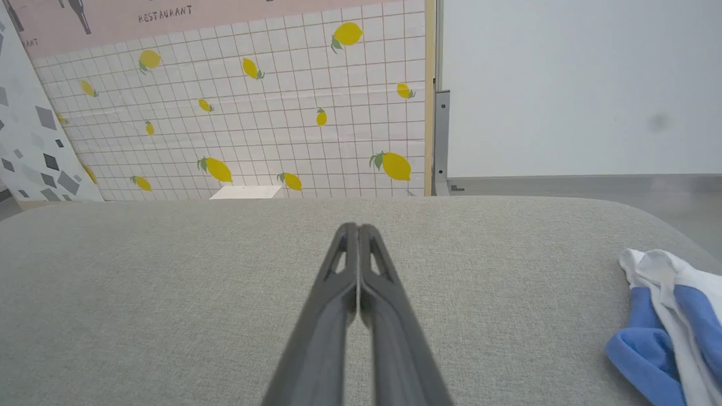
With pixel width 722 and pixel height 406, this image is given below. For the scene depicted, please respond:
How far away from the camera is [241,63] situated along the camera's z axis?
870mm

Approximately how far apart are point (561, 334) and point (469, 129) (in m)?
0.873

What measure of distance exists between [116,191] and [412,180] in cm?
112.8

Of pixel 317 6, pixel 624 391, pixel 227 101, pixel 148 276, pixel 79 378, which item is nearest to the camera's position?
pixel 624 391

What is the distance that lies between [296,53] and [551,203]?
2.320 ft

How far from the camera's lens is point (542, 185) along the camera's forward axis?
1.076m

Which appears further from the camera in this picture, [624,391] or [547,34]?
[547,34]

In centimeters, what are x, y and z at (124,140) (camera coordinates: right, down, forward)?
(-82.5, -21.7, 106.9)

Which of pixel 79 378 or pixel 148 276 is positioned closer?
pixel 79 378

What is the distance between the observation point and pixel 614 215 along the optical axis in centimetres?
38.4

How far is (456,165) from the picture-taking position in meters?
1.090

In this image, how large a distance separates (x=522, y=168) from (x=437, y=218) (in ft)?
2.628

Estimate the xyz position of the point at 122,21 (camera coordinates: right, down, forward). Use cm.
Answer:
(-67.7, -51.8, 85.8)

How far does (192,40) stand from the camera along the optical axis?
2.813 ft

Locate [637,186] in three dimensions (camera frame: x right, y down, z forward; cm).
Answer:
(87.3, -5.2, 102.7)

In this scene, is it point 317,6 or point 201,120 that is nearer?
point 317,6

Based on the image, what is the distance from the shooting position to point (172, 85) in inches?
36.80

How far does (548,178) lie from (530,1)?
1.720 feet

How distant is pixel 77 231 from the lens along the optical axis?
445 mm

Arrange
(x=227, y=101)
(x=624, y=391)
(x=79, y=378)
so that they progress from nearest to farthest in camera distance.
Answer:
(x=624, y=391)
(x=79, y=378)
(x=227, y=101)

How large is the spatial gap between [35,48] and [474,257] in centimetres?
142.4

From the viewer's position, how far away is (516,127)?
0.995 metres

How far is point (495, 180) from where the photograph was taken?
1.094 m
